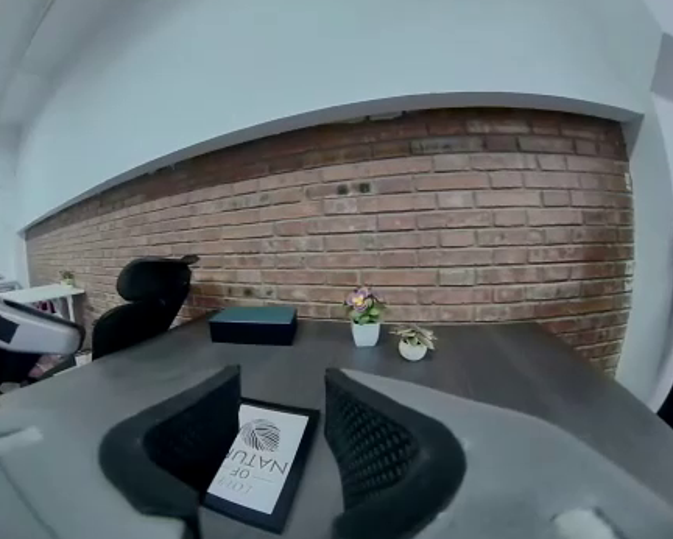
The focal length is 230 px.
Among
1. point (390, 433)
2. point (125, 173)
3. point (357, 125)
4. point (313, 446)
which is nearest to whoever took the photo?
point (390, 433)

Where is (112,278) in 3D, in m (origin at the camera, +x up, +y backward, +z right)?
(-0.076, -1.035, -1.341)

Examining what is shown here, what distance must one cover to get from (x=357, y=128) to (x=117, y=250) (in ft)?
4.633

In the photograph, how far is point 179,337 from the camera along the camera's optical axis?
0.611 metres

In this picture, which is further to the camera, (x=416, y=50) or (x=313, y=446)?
(x=416, y=50)

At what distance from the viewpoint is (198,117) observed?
2.160 feet

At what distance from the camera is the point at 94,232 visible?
103.3 centimetres

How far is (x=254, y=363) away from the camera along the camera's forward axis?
513 mm

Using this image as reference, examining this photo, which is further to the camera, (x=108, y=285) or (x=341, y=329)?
(x=108, y=285)

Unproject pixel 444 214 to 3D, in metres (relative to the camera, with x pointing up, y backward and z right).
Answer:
(0.163, -0.708, 0.335)

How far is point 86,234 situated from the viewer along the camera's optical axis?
1059 millimetres

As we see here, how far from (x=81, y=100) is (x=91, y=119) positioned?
0.346 meters

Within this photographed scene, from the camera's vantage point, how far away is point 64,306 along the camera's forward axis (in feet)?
3.386

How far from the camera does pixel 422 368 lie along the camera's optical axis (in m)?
0.501

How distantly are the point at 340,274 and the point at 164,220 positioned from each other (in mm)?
851

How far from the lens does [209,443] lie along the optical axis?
0.067 meters

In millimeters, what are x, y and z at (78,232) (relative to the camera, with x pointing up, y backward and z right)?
(250, -1085, -1876)

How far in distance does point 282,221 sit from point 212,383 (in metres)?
0.763

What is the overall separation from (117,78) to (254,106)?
3.512 ft

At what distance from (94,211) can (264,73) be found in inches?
56.95

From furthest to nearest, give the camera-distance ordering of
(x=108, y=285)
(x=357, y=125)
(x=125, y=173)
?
(x=108, y=285), (x=125, y=173), (x=357, y=125)

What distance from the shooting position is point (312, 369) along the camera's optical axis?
0.500 metres

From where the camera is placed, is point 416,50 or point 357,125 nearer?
point 416,50
